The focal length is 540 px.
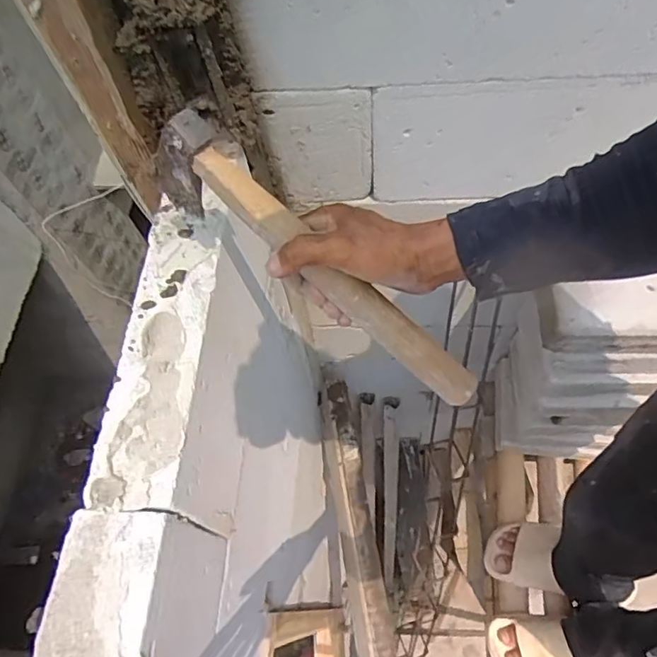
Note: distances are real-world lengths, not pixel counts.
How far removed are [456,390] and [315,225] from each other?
17.4 centimetres

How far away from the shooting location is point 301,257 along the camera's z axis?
0.388 meters

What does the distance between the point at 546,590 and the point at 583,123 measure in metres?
0.942

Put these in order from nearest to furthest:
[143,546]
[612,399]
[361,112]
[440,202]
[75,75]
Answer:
[143,546], [75,75], [361,112], [440,202], [612,399]

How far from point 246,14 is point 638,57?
1.385 ft

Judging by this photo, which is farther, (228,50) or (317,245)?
(228,50)

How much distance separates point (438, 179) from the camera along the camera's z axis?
74.5 centimetres

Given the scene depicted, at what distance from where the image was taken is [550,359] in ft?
2.595

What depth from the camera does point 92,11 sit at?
484 mm

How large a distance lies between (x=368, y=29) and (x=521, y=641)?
110.4 cm

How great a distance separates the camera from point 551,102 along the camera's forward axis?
0.621 m

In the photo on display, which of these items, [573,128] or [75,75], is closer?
[75,75]

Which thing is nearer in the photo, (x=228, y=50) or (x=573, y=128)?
(x=228, y=50)

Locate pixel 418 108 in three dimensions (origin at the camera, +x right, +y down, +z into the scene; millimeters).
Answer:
(108, -265, 640)

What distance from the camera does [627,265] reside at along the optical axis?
384 millimetres

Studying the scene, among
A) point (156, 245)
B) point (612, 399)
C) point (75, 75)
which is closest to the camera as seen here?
point (75, 75)

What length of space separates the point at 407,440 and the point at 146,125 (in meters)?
1.592

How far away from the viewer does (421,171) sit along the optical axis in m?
0.734

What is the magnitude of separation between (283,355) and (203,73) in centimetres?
74.3

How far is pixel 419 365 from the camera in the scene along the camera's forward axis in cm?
43.5

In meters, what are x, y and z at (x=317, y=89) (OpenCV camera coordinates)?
(-0.013, -0.279, 0.625)

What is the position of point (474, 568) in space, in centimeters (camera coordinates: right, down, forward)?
(66.0, 108.2, 247.8)

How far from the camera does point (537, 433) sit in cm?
105.3
